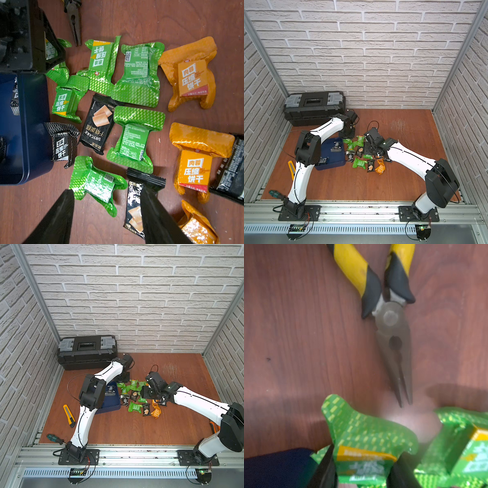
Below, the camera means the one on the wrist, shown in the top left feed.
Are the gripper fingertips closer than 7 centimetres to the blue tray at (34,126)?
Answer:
no
